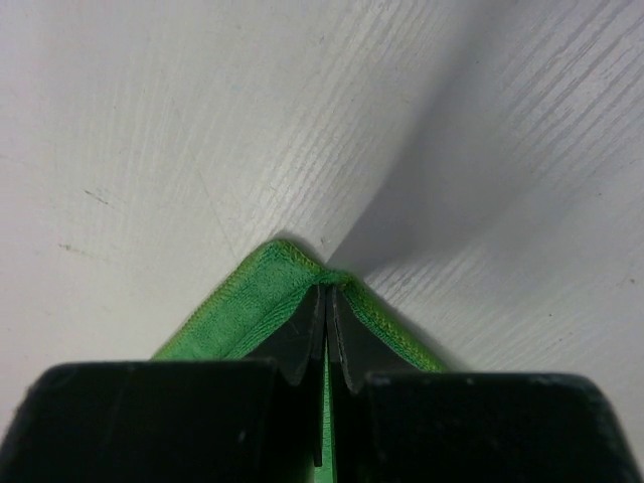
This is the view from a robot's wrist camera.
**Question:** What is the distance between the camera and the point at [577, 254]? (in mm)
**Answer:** Approx. 120mm

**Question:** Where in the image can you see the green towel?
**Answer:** [252, 302]

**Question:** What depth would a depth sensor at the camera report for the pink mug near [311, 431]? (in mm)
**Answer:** I can't tell, because I don't see any pink mug.

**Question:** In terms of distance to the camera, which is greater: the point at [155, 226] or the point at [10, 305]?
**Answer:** The point at [10, 305]

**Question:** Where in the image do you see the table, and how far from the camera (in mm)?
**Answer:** [201, 131], 131mm

